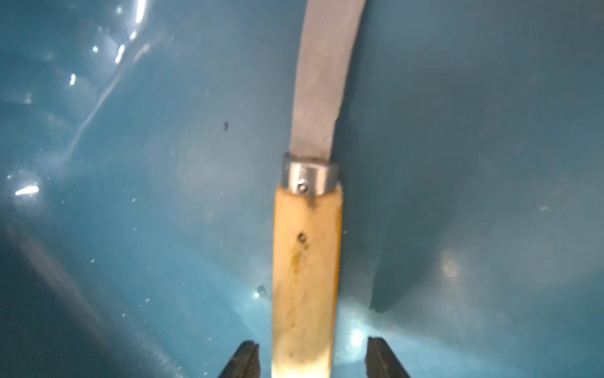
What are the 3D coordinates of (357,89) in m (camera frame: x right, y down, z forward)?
(0.016, -0.027, 0.078)

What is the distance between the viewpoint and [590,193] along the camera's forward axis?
0.228ft

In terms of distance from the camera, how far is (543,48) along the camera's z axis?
6.4 cm

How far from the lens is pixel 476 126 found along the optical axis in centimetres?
7.3

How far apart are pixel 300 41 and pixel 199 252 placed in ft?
0.285

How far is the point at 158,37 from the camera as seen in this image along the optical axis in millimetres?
89

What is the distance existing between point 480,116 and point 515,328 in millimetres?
70

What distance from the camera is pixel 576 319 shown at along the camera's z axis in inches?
3.15

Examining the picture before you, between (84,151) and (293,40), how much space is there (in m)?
0.098

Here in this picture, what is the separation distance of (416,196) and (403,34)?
4.3 centimetres

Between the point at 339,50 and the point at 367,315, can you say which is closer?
the point at 339,50

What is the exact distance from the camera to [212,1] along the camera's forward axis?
8.2 cm

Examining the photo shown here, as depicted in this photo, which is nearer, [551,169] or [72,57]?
[551,169]

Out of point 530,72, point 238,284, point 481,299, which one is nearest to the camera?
point 530,72

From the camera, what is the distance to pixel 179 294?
128 mm

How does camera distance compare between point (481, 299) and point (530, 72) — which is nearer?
point (530, 72)

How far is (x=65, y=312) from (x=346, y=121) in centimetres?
16.3

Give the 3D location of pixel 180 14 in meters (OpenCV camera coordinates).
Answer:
(-0.037, -0.049, 0.085)

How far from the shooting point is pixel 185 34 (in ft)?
0.286

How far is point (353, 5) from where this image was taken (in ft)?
0.222

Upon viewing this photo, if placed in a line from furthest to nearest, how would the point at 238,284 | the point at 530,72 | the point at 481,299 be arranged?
the point at 238,284 → the point at 481,299 → the point at 530,72

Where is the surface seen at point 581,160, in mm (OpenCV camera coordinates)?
(75, -7, 68)

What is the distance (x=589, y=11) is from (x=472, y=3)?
25 mm
